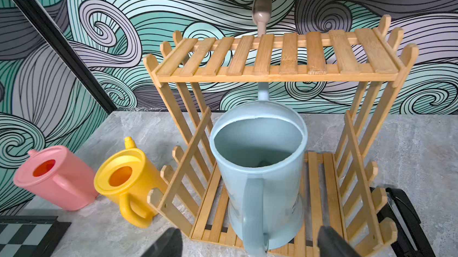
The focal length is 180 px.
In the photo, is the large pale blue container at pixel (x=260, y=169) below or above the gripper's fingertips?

above

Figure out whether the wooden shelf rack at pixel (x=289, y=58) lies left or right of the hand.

right

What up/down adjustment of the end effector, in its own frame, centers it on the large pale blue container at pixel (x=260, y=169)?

down 3.2 centimetres

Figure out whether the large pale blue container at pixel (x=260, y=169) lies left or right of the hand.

right

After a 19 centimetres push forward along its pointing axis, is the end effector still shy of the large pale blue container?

no

